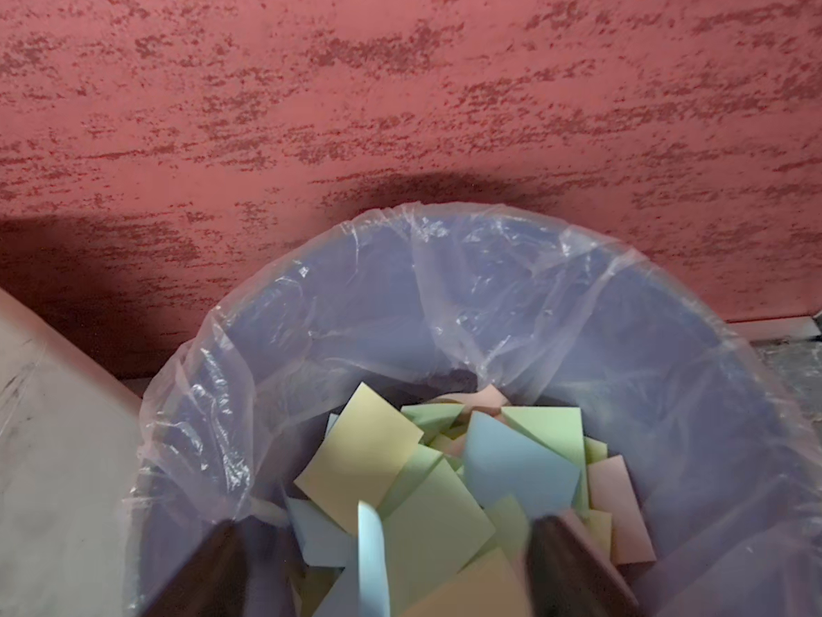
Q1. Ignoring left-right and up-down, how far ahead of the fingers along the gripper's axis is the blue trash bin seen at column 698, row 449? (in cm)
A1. Depth-wise, along the approach, the blue trash bin seen at column 698, row 449 lies in front of the fingers by 9.2 centimetres.

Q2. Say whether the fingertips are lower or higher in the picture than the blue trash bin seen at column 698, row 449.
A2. In the picture, the fingertips appear lower than the blue trash bin seen at column 698, row 449.

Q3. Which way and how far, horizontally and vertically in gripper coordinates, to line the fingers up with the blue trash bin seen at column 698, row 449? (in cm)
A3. Aligning the claw with the blue trash bin seen at column 698, row 449 in gripper coordinates takes 13.9 centimetres right and 6.6 centimetres down.

